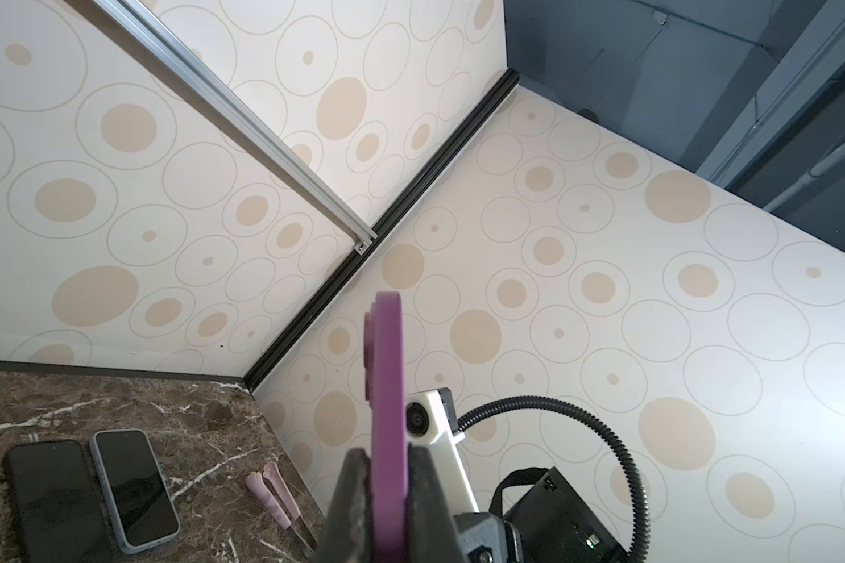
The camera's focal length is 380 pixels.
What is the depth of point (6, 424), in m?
0.43
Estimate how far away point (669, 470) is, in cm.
61.7
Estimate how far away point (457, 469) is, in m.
0.26
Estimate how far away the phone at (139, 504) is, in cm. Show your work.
Real size ~ 14.8 cm
Edge pixels: (118, 429), (152, 547)
Size in the image = sqrt((152 - 118)**2 + (547 - 429)**2) = 123 px
Depth = focal length * real size / size in the image = 380 * 14.8 / 123 = 45.7 cm
